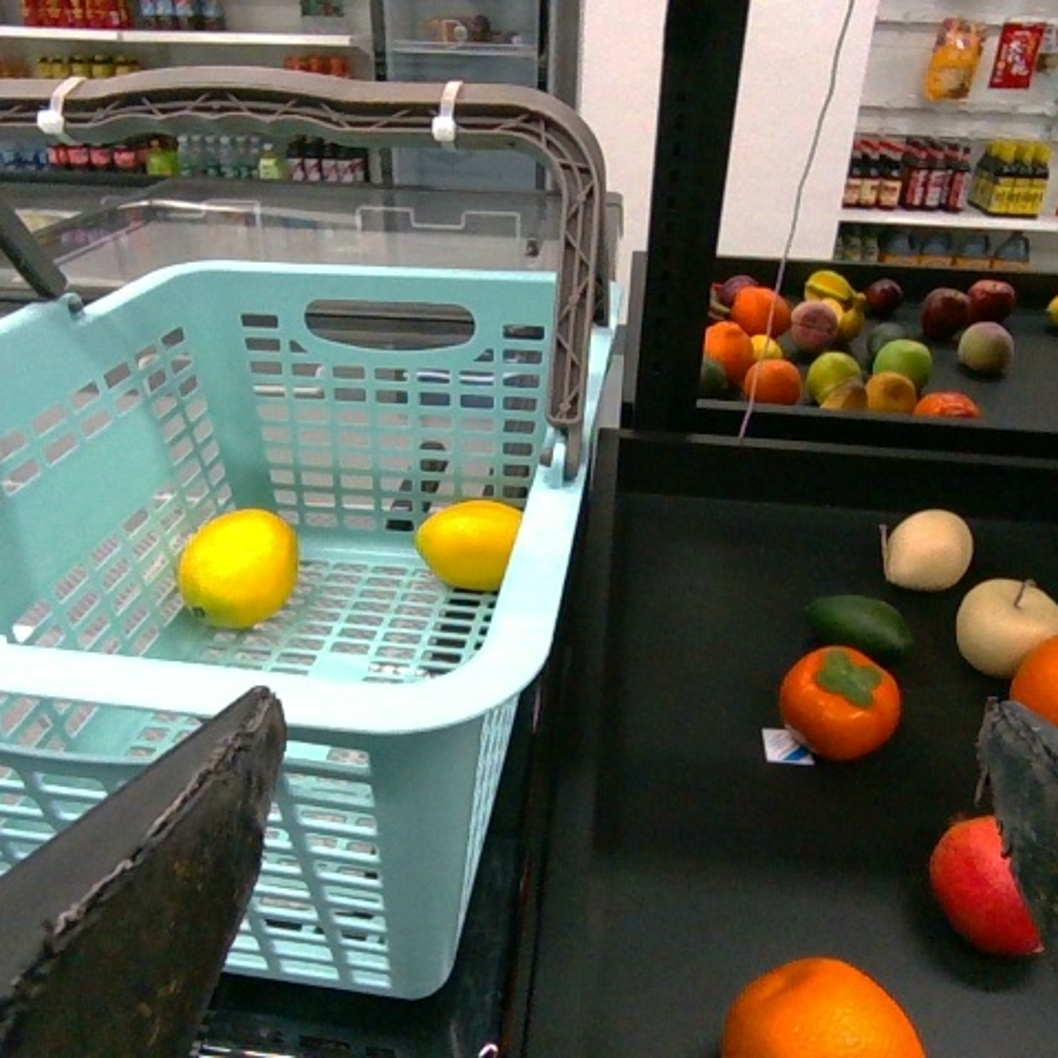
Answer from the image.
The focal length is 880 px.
**Question:** Hey, how wide's the lemon @ [236, 574]? In m, please. Reply in plain English.
**Answer:** Width-wise, the lemon @ [236, 574] comes in at 0.064 m.

**Question:** Is it the lemon @ [236, 574] or the basket handle @ [236, 98] that's closer to the camera? Reply in plain English.
**Answer:** Of the lemon @ [236, 574] and the basket handle @ [236, 98], the lower depth value goes to the basket handle.

**Question:** Could you estimate how far the teal basket @ [36, 463] is from the camera? In m, please. Reply in plain English.
**Answer:** Seen from the camera, the teal basket @ [36, 463] lies at a depth of 0.412 m.

